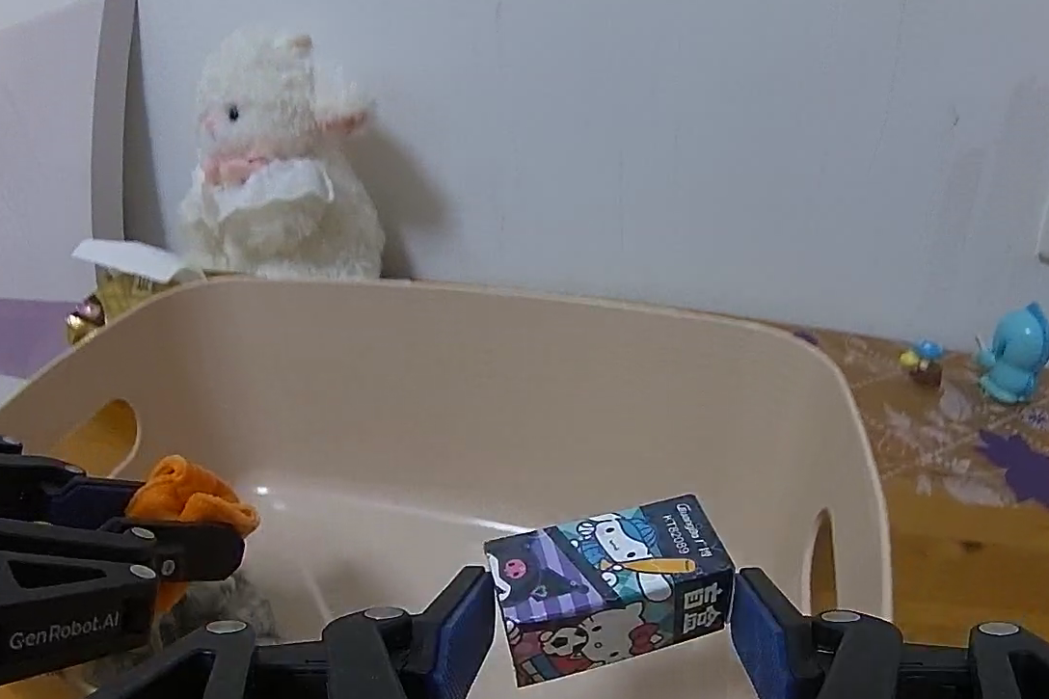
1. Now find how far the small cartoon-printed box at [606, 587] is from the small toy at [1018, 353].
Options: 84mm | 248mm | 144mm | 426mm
426mm
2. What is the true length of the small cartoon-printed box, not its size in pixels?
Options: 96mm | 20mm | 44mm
44mm
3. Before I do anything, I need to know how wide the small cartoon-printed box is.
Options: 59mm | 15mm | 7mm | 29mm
29mm
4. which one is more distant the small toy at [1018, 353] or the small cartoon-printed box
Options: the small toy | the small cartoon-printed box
the small toy
